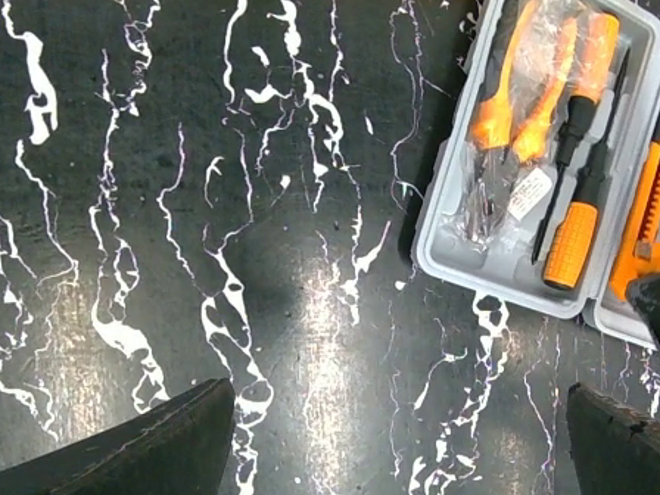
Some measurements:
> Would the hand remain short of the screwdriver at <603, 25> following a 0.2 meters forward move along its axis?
yes
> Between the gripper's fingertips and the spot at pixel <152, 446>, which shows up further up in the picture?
In the picture, the gripper's fingertips appear further up.
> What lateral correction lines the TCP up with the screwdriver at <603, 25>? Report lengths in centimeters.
Around 12.1 centimeters to the right.
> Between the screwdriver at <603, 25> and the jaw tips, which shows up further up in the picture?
The screwdriver at <603, 25> is further up in the picture.
